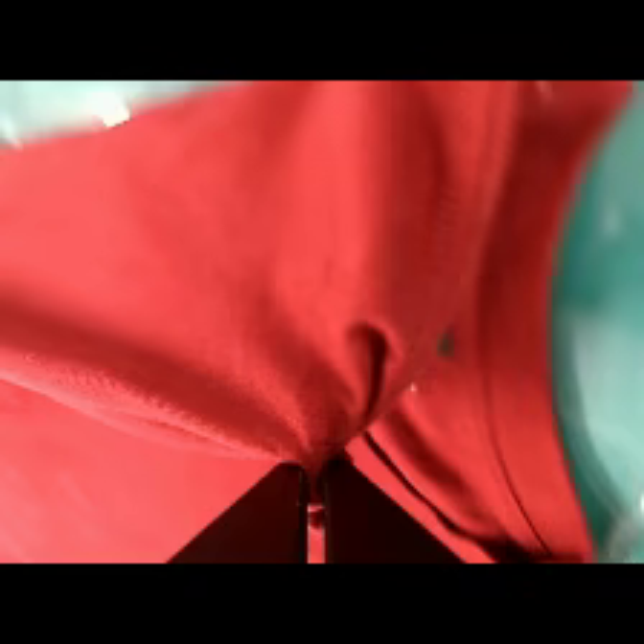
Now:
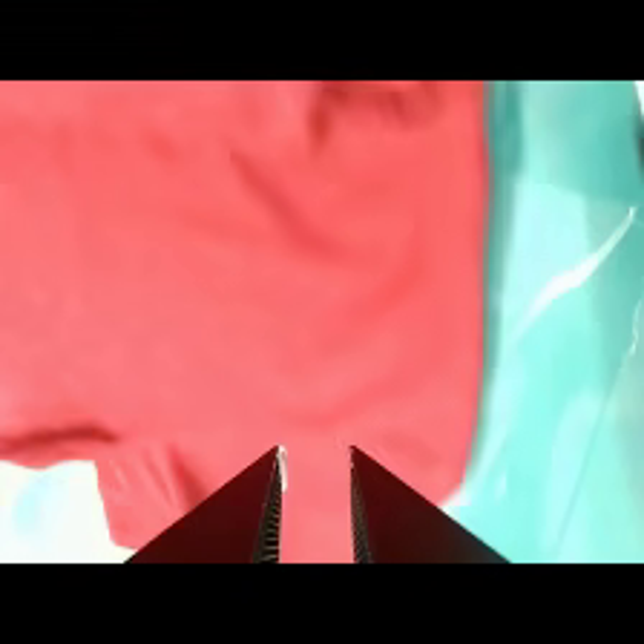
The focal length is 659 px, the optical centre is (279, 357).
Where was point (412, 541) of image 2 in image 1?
on the gripper
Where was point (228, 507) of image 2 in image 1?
on the gripper
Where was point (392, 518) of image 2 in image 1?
on the gripper
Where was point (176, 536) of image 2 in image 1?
on the gripper
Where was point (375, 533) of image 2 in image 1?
on the gripper
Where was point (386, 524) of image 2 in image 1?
on the gripper
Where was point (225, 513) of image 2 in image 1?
on the gripper
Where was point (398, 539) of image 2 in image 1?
on the gripper
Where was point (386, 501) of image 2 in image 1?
on the gripper
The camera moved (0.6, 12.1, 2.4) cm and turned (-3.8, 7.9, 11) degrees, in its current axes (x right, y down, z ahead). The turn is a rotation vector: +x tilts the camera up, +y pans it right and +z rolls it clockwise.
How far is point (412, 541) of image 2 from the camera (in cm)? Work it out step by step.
Match in image 1: it moves with the camera, so can't triangulate
Estimated depth ~ 11.3 cm
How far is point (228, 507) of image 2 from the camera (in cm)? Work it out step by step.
Match in image 1: it moves with the camera, so can't triangulate
Estimated depth ~ 12.8 cm
